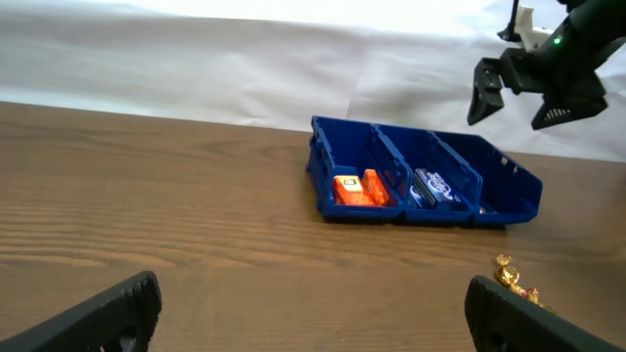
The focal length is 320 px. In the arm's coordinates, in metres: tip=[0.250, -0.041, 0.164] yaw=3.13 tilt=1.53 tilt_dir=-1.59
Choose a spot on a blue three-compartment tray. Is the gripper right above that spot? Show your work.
Blue three-compartment tray: at (355, 146)
Where the gripper would land: below the picture
Offset right in the picture ≈ 0.074 m
Offset up in the picture ≈ 0.410 m
Picture right, in the arm's axes = (cos(yaw), sin(yaw)) = (cos(3.13), sin(3.13)) = (-1.000, 0.012)
Picture up, in the arm's axes = (-sin(yaw), cos(yaw)) = (-0.012, -1.000)
Move = offset right · picture right + offset up · picture up = 0.074 · (-1.000, 0.012) + 0.410 · (-0.012, -1.000) = (-0.079, -0.409) m
New position = tip + move = (0.250, -0.041) + (-0.079, -0.409) = (0.171, -0.450) m
Distance to move = √((-0.079)² + (-0.409)²) = 0.417 m
Lined up (within 0.02 m)? 0.417 ≥ 0.02, so no
